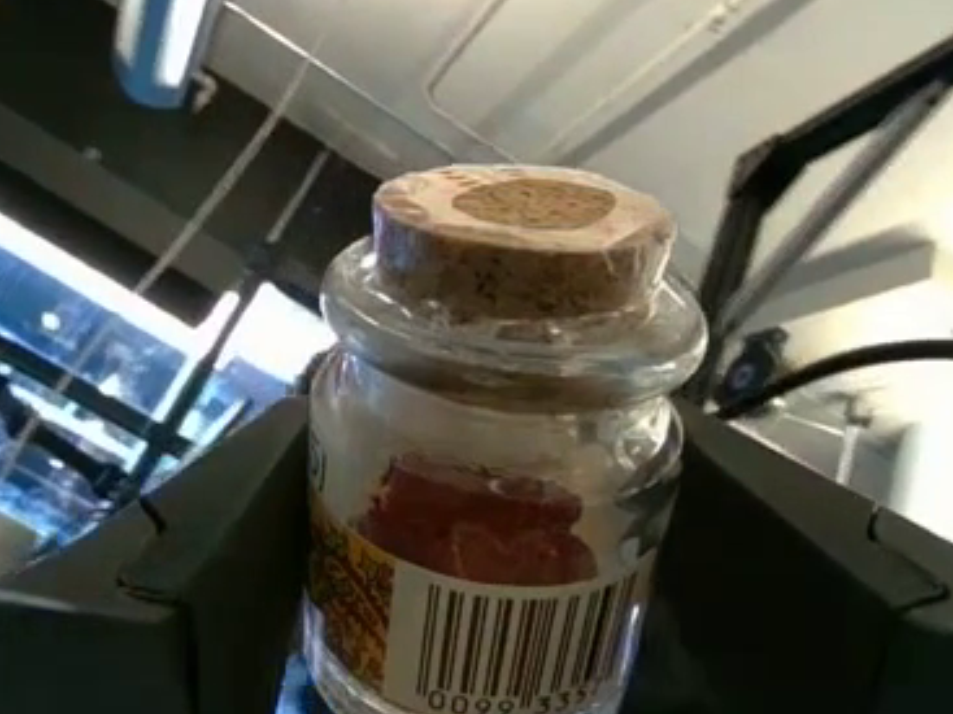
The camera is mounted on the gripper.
**For a straight-on approach to the cork stopper at <507, 242>, what lateral and vertical repositioning does the gripper need first?
A: 0 centimetres right and 3 centimetres down
B: 0 centimetres right and 3 centimetres up**
B

**Camera distance of the jar at <497, 437>?
A: 8 centimetres
B: 16 centimetres**
A

